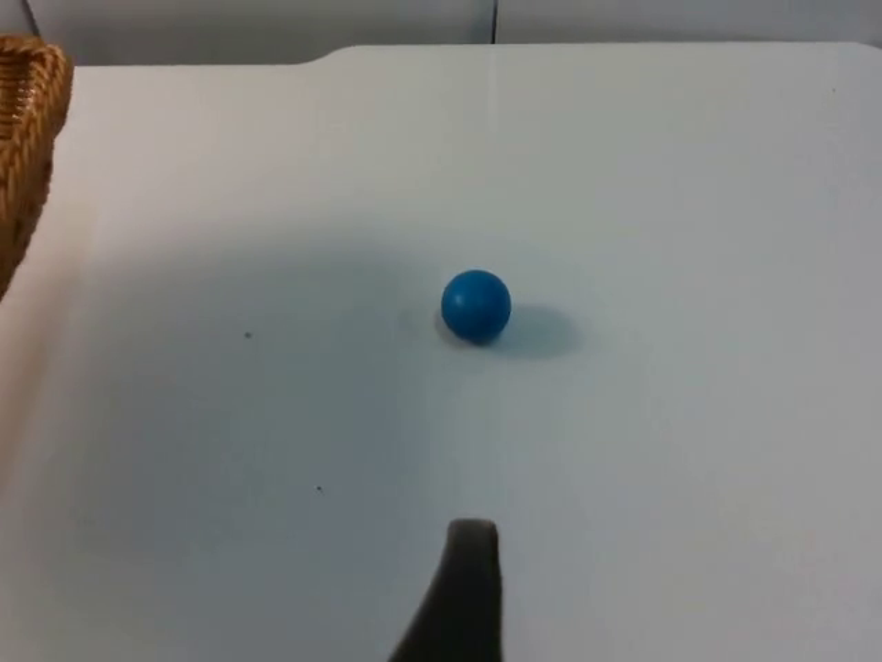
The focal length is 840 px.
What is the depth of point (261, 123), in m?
0.668
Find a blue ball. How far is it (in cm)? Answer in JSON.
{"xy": [476, 299], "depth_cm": 50.0}
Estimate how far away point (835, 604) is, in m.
0.422
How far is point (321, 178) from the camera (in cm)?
62.6
